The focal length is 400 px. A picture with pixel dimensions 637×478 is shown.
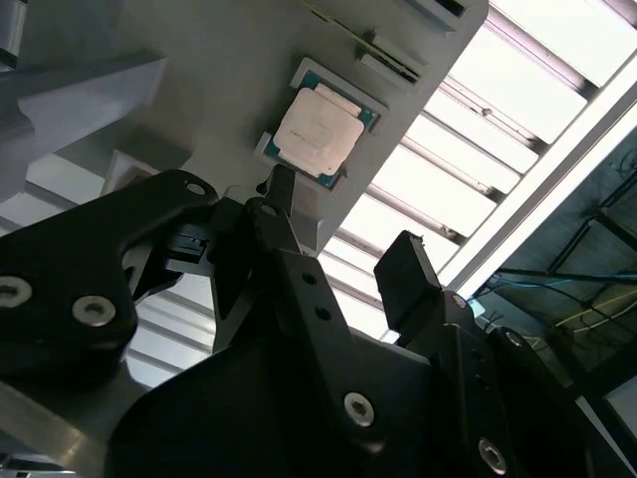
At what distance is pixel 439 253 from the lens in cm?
29.2

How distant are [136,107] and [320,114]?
10.5 cm

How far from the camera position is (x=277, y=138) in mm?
231

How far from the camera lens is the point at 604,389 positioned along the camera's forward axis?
113.2 cm

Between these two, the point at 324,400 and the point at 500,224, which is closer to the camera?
the point at 324,400

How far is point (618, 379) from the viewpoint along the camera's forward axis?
111.2cm

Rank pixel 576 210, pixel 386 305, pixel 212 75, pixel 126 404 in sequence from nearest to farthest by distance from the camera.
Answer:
pixel 126 404 → pixel 386 305 → pixel 212 75 → pixel 576 210

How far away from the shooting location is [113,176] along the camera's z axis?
0.22 metres

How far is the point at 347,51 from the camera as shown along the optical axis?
0.723 feet

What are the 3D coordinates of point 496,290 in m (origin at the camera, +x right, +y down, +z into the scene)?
(0.593, 0.176, 1.298)

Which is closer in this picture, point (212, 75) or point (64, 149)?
point (212, 75)

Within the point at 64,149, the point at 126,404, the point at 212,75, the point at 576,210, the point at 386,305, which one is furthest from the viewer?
the point at 576,210

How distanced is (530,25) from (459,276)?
17.1 cm

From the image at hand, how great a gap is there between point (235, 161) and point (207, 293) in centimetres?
11.8

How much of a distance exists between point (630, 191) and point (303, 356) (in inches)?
55.24

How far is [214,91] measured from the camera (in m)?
0.23

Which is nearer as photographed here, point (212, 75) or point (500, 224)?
point (212, 75)

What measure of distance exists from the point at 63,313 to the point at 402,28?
0.22 metres

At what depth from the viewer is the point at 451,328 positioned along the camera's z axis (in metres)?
0.10

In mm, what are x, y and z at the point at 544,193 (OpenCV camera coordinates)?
(155, -29, 265)

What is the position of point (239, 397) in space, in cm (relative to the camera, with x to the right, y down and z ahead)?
(-1.3, 2.7, 6.5)

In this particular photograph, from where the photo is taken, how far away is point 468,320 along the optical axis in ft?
0.37
